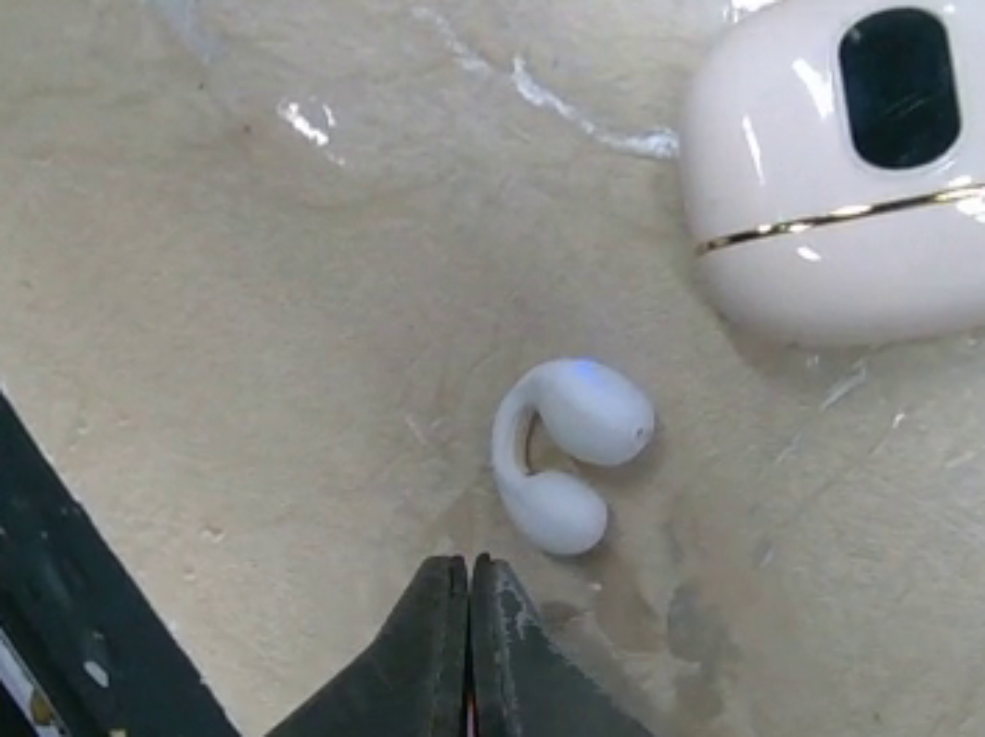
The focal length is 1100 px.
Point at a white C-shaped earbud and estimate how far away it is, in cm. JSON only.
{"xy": [599, 418], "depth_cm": 15.0}
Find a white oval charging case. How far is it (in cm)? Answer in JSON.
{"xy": [914, 143], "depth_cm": 12.6}
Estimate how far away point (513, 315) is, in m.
0.165
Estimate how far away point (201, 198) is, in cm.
17.9
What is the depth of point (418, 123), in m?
0.167
